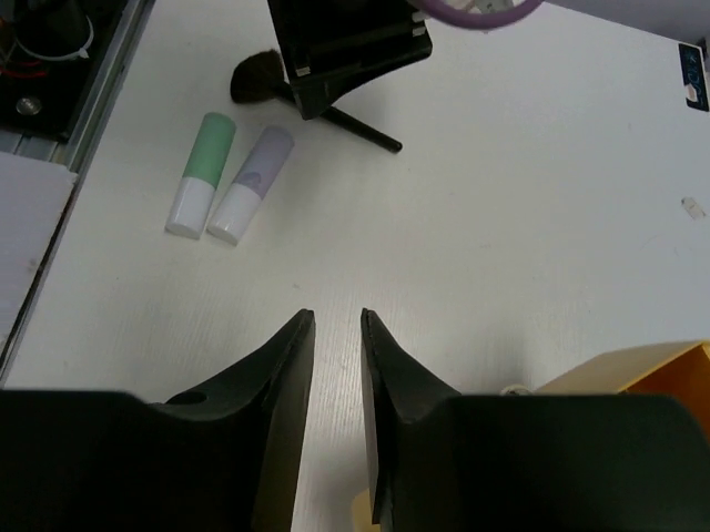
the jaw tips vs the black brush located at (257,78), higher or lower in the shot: lower
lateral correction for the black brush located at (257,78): left
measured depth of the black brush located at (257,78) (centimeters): 44.1
